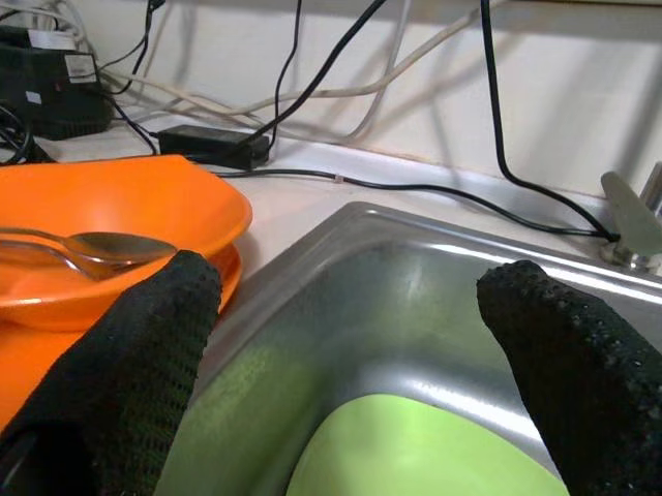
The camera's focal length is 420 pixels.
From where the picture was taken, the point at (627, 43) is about 35.0 centimetres away.
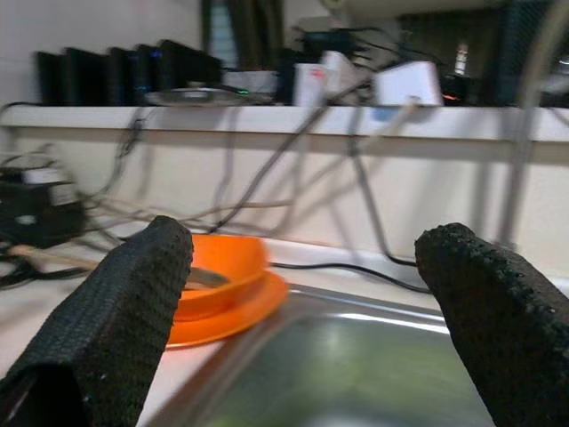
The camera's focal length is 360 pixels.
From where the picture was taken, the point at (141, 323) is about 6.9 centimetres away.
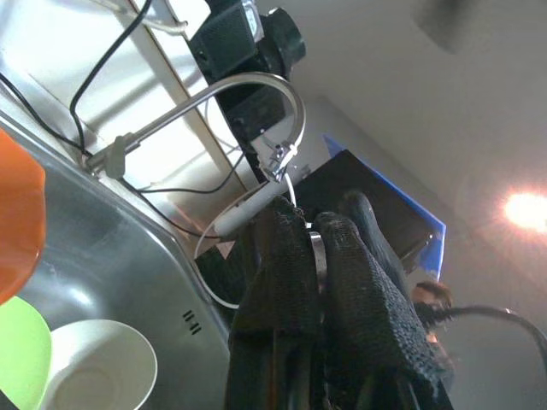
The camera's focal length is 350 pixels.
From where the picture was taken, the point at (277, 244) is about 7.6 centimetres away.
